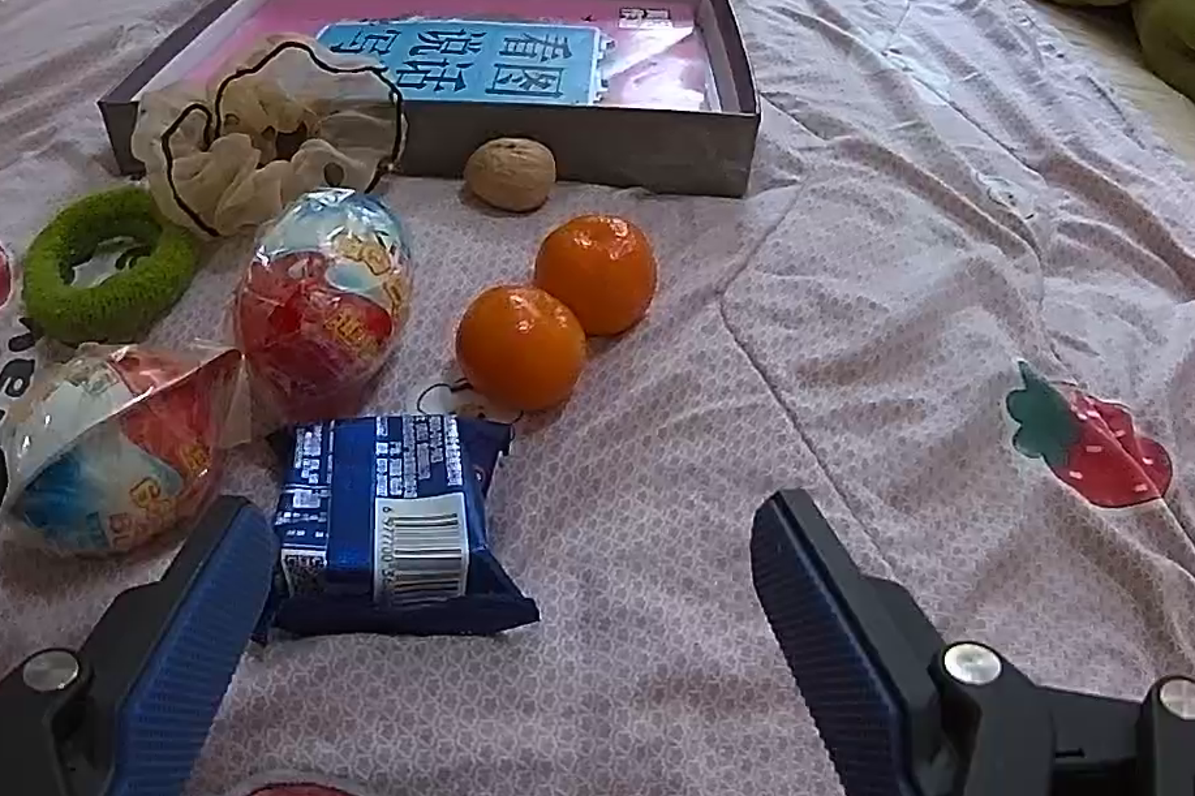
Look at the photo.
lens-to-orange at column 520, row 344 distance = 9 inches
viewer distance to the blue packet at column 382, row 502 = 7 inches
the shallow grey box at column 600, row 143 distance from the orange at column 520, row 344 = 5 inches
